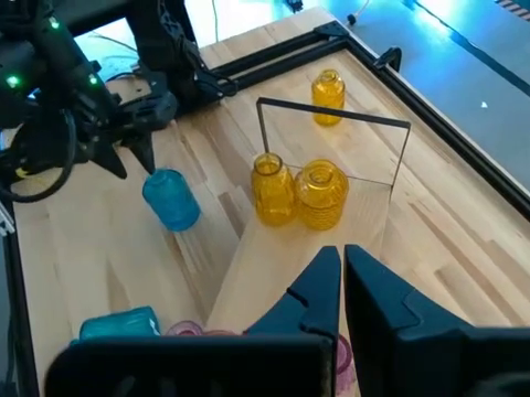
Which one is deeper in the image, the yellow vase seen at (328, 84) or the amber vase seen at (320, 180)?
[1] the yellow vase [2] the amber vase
[1] the yellow vase

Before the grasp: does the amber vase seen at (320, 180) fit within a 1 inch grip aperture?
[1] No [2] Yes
[1] No

